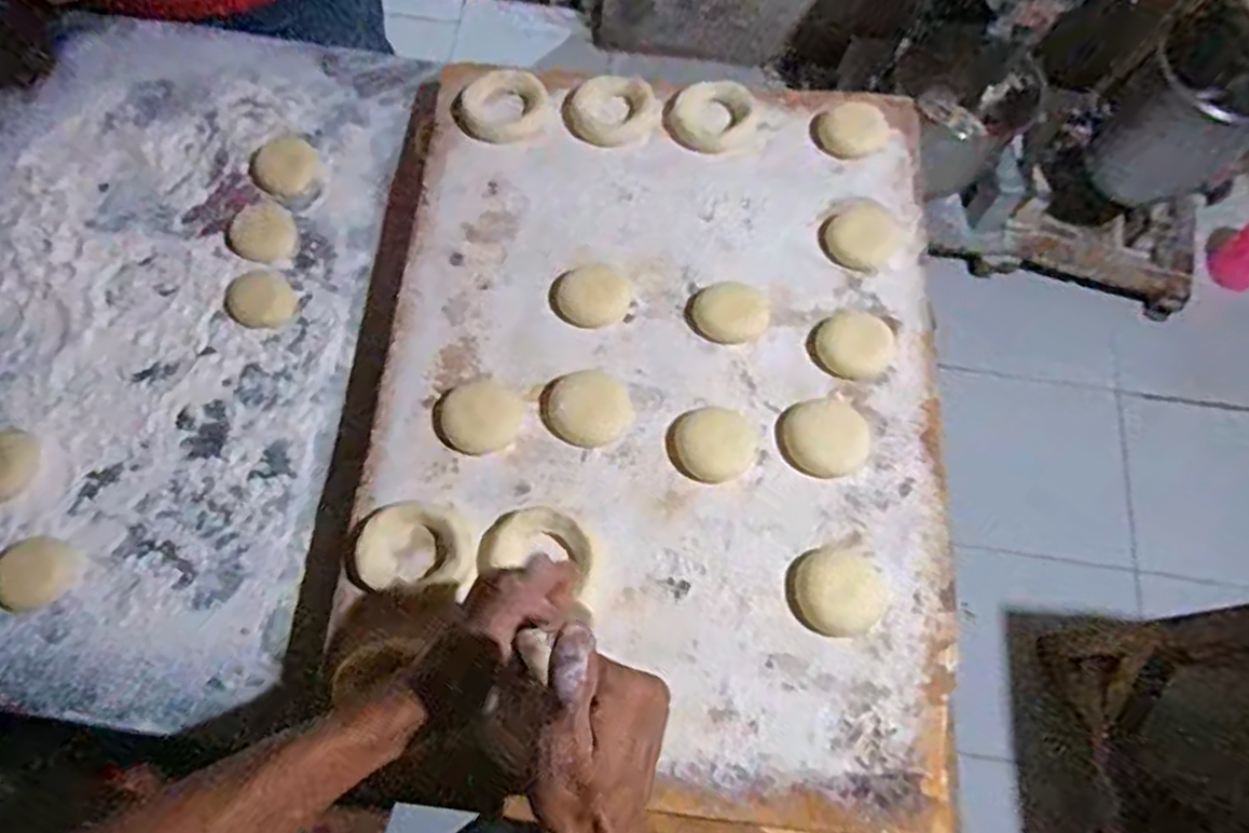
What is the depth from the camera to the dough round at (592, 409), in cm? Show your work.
Opposite edges: (540, 409), (633, 409)
Actual span across the line of sight ≈ 6.8 cm
Span in pixels = 633 - 540 = 93 px
Focal length ≈ 750 px
Depth = focal length · actual span / span in pixels = 750 · 6.8 / 93 = 54.8 cm
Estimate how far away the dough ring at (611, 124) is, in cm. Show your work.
Opposite edges: (562, 111), (658, 111)
Actual span across the line of sight ≈ 8.3 cm
Span in pixels = 658 - 562 = 96 px
Depth = focal length · actual span / span in pixels = 750 · 8.3 / 96 = 64.8 cm
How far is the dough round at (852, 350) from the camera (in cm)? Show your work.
Opposite edges: (809, 346), (895, 346)
Actual span across the line of sight ≈ 6.6 cm
Span in pixels = 895 - 809 = 86 px
Depth = focal length · actual span / span in pixels = 750 · 6.6 / 86 = 57.6 cm
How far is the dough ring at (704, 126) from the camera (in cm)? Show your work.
Opposite edges: (664, 117), (758, 117)
Actual span across the line of sight ≈ 8.2 cm
Span in pixels = 758 - 664 = 94 px
Depth = focal length · actual span / span in pixels = 750 · 8.2 / 94 = 65.4 cm
